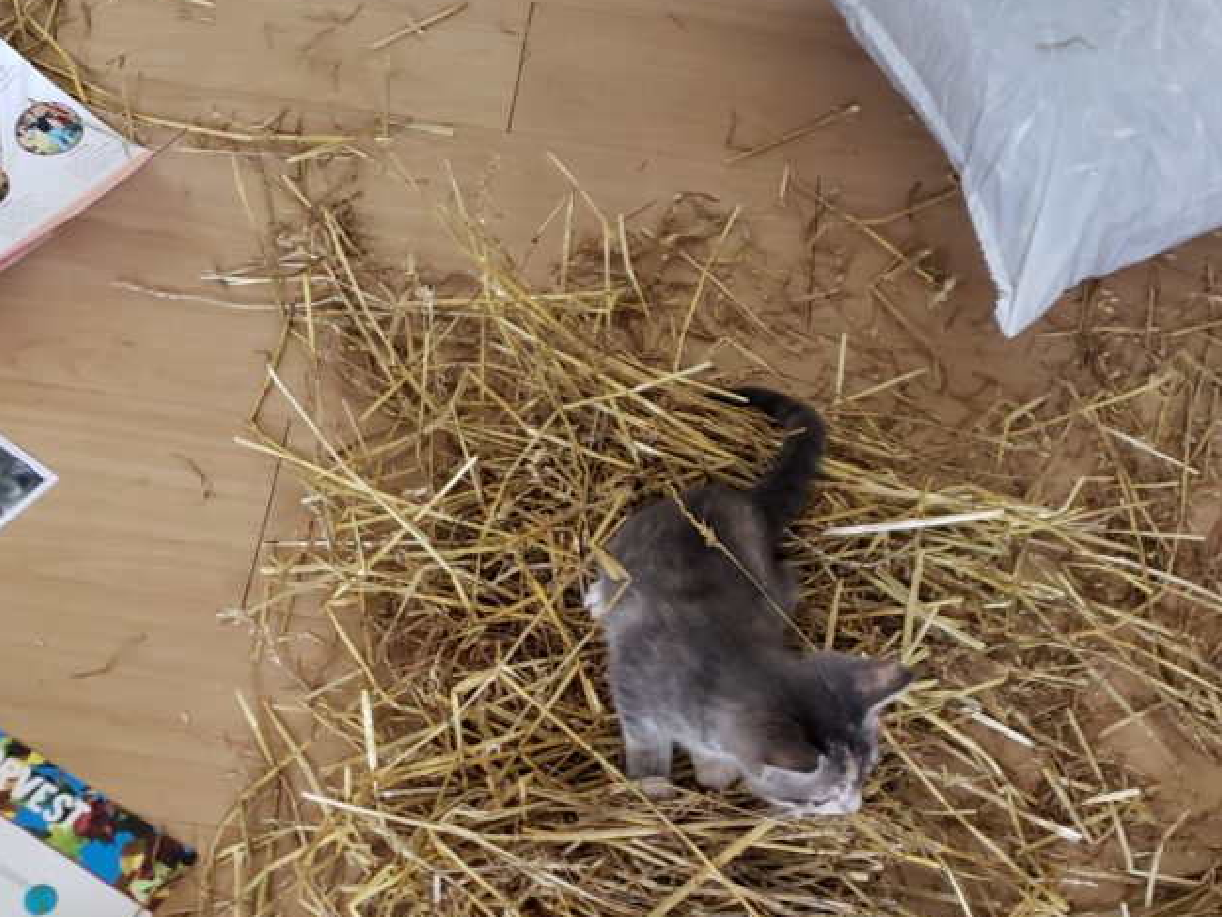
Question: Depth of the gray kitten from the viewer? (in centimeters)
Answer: 91.5 cm

